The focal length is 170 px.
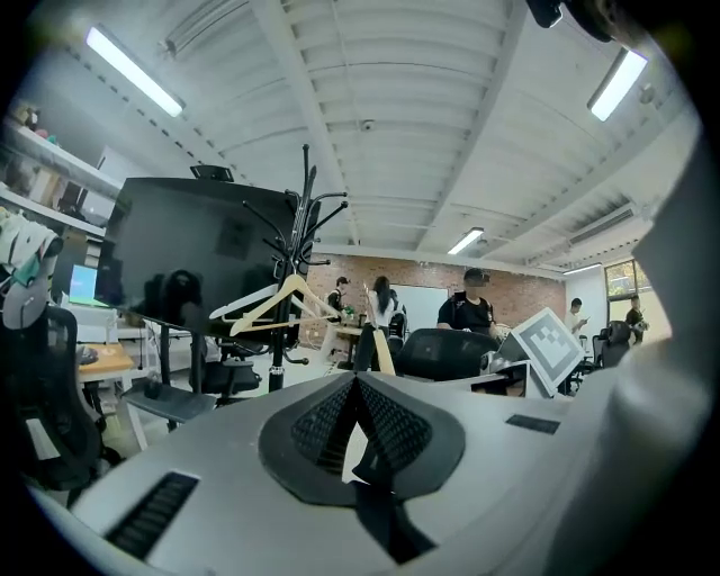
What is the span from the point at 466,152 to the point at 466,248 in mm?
2887

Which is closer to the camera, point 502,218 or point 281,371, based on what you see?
point 281,371

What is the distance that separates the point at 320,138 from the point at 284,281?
67.07 inches

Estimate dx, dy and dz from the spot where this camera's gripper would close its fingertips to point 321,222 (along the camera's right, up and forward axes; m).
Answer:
(-0.117, 0.246, 0.404)

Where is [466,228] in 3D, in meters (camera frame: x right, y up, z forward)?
(2.252, 1.102, 3.017)

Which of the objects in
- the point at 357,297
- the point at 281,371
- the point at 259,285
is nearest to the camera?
the point at 281,371

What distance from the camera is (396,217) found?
10.107 ft

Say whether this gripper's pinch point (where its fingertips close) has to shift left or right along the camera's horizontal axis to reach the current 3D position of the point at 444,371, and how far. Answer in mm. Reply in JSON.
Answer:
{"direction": "right", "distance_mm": 281}

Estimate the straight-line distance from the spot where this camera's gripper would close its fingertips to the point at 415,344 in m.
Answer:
0.501

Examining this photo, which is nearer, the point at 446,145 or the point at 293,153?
the point at 446,145

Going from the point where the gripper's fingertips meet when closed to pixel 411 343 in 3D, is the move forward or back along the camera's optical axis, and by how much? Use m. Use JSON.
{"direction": "forward", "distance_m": 0.436}

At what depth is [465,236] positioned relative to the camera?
8.464ft

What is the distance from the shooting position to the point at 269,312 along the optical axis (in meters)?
0.543

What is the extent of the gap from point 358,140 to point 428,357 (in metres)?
2.088

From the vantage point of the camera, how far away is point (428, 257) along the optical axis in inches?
159.50

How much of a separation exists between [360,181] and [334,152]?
23.90 inches

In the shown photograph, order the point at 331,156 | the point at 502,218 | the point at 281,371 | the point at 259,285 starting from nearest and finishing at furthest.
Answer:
1. the point at 281,371
2. the point at 259,285
3. the point at 331,156
4. the point at 502,218

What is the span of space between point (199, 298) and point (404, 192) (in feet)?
8.796

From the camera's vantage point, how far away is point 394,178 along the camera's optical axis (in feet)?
6.814

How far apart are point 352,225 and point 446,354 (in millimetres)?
3132

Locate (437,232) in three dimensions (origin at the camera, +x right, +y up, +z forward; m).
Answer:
(1.739, 1.084, 3.346)

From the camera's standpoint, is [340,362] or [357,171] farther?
[340,362]

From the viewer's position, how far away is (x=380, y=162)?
182.4 centimetres

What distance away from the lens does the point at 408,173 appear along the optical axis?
1.943 m

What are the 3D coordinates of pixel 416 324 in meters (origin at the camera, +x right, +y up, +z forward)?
(1.136, -0.775, 3.003)

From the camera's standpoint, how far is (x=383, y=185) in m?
2.245

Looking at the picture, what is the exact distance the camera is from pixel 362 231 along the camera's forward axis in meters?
3.822
